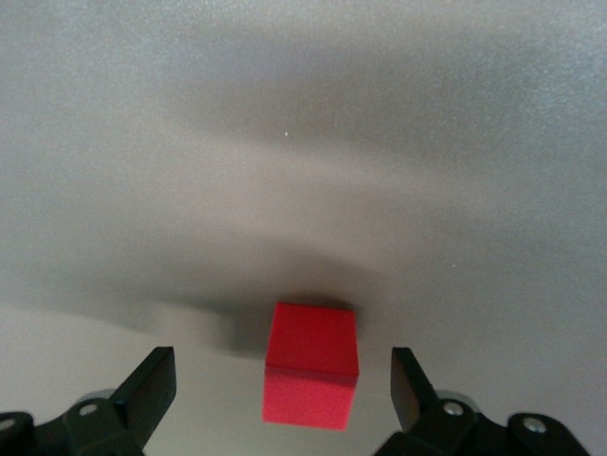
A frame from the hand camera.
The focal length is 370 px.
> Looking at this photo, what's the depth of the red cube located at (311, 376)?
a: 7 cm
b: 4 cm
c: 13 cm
c: 13 cm
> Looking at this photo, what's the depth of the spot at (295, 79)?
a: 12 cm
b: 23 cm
a: 12 cm
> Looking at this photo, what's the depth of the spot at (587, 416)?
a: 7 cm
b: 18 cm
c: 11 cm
b: 18 cm
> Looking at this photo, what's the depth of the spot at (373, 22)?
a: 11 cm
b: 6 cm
a: 11 cm
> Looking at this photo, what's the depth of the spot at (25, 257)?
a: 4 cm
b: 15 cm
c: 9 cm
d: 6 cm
b: 15 cm
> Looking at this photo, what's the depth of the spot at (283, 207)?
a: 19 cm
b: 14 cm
b: 14 cm
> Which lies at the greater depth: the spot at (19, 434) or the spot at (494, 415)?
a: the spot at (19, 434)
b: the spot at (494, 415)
b: the spot at (494, 415)
